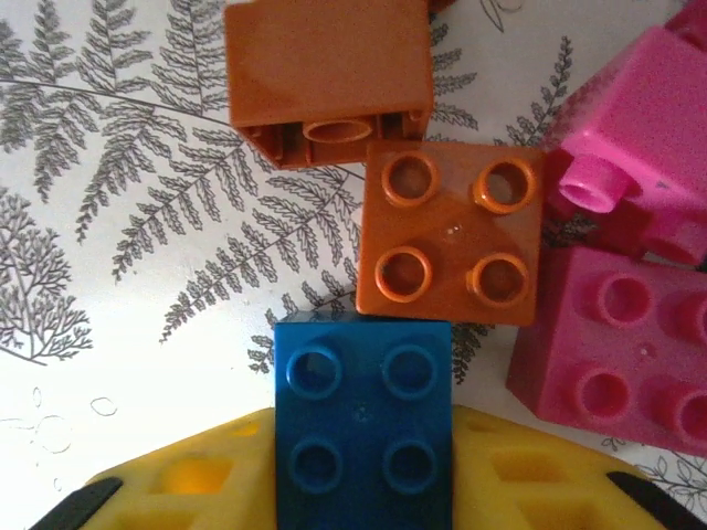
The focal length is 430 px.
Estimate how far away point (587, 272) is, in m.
0.074
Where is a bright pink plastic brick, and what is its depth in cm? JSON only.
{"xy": [610, 361], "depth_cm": 7.4}
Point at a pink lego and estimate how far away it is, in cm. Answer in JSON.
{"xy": [630, 133], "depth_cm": 6.3}
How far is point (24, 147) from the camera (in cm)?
10.0
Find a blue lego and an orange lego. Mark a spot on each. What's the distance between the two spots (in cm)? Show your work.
Blue lego: pixel (365, 381), depth ≈ 7.5 cm
Orange lego: pixel (450, 247), depth ≈ 7.4 cm
Gap across the image ≈ 2.8 cm
Depth gap = 7.5 - 7.4 = 0.1 cm
Total distance = √(gap across the image² + depth gap²) = √(2.8² + 0.1²) = 2.8 cm
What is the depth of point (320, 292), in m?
0.096
